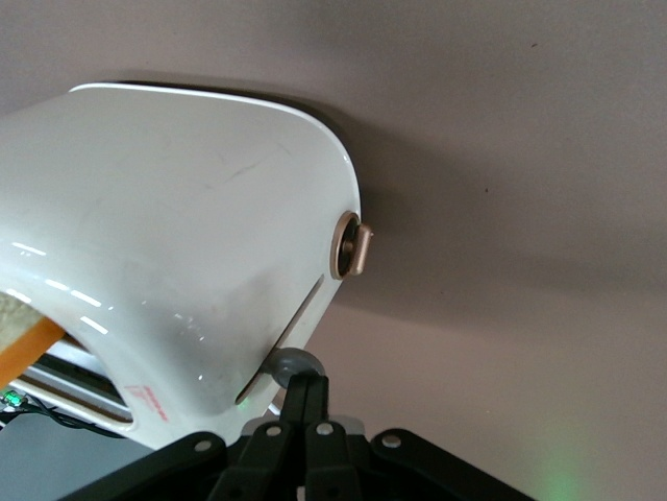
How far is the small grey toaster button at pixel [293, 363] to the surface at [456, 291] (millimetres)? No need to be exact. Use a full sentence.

The segment joining the small grey toaster button at pixel [293, 363] and the surface at [456, 291] has a length of 154 millimetres.

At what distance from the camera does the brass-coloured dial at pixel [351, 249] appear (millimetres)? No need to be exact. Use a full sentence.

Relative to the camera, the brass-coloured dial at pixel [351, 249] sits at a depth of 227 millimetres.

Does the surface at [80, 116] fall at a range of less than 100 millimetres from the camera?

no

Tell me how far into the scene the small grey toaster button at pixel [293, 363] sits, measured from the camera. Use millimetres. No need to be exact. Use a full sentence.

In this image, the depth of the small grey toaster button at pixel [293, 363] is roughly 157 millimetres.

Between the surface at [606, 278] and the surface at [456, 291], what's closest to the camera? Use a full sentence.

For the surface at [606, 278] versus the surface at [456, 291], closer to the camera is the surface at [606, 278].

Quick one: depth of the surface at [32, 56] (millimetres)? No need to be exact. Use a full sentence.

From the viewpoint of this photo, the surface at [32, 56] is 289 millimetres away.

